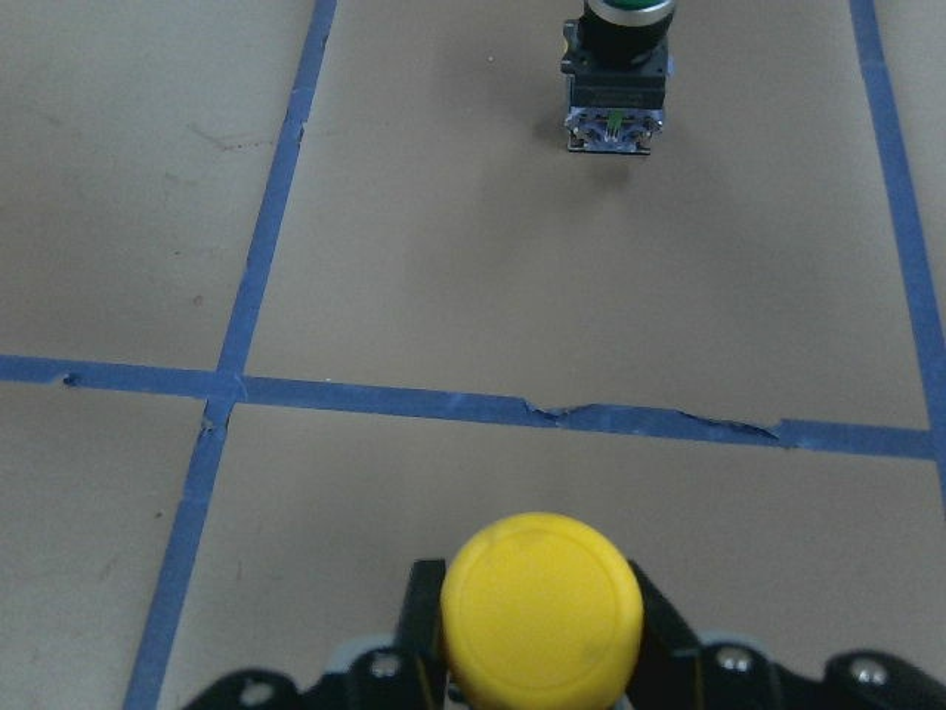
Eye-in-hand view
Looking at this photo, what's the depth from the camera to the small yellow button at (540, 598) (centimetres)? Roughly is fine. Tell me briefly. Looks like 13 centimetres.
